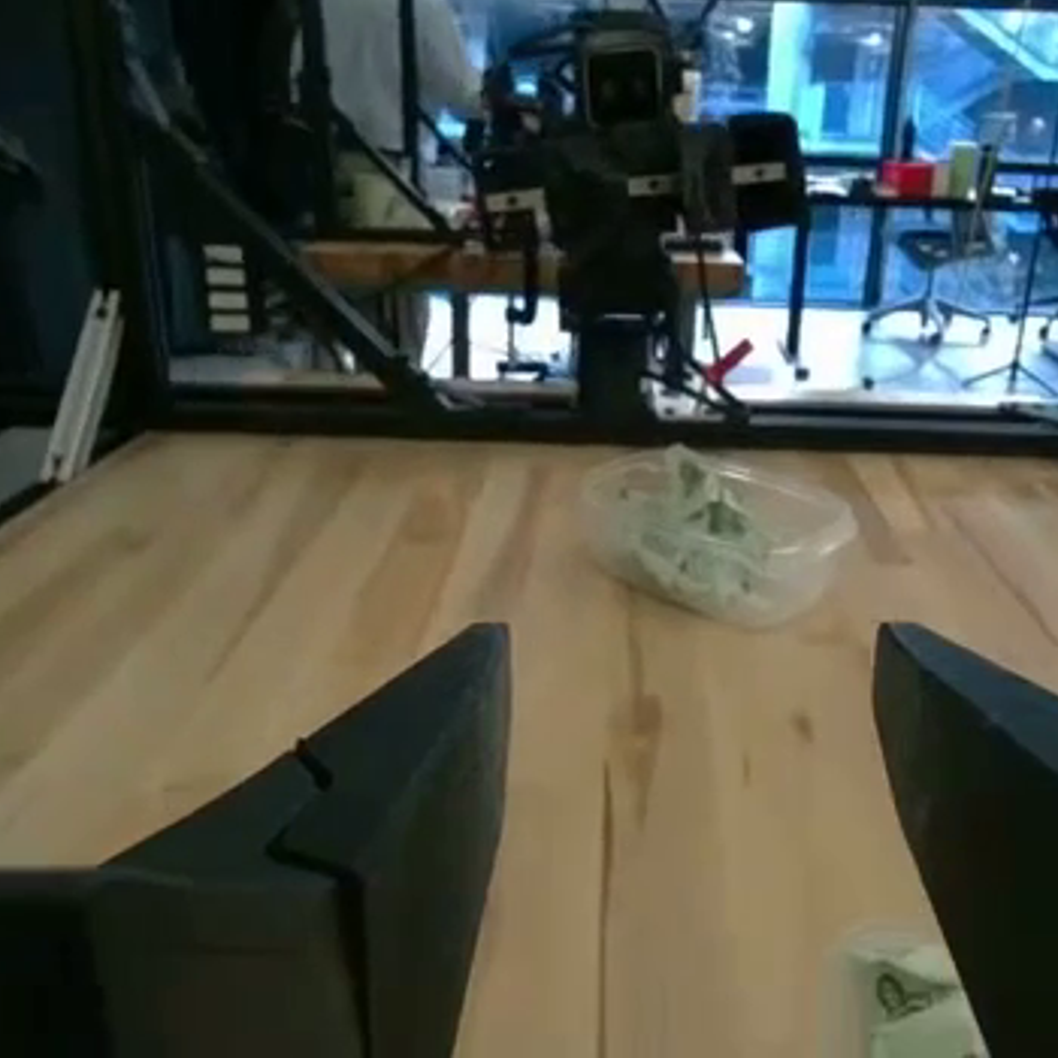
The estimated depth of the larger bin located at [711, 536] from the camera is 51.9 centimeters.
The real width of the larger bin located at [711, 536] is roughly 14.0 centimeters.
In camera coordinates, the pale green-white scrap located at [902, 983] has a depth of 28.8 centimeters.
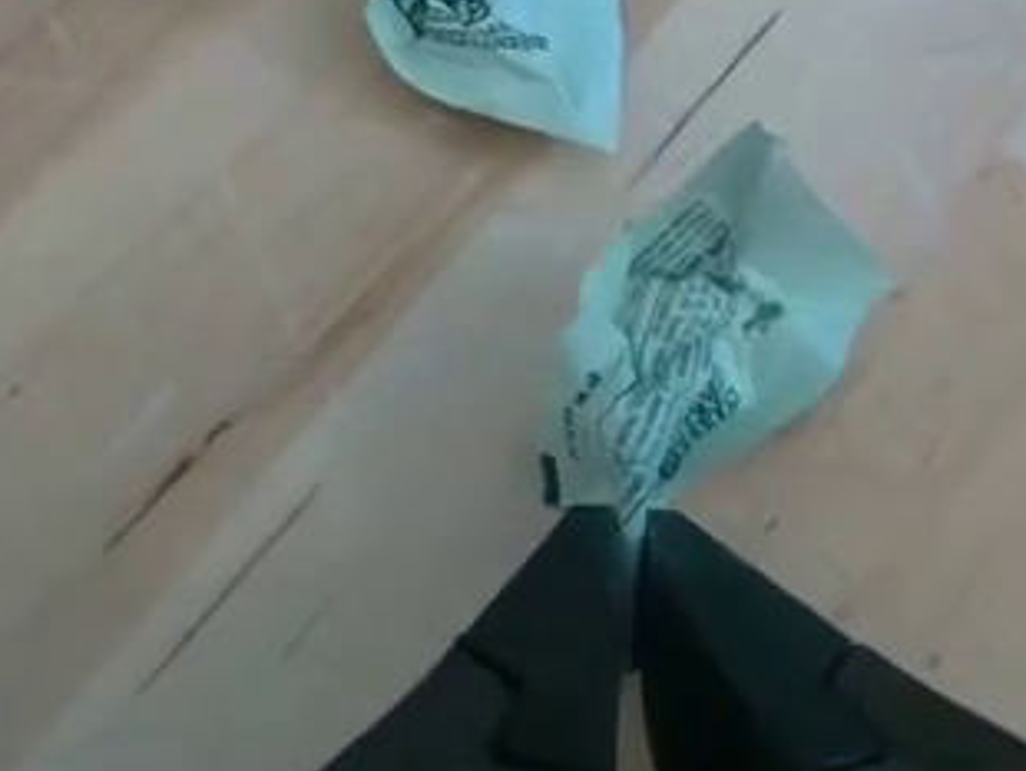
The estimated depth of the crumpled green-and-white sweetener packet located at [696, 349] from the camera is 11.3 centimeters.
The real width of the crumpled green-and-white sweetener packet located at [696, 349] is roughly 2.7 centimeters.
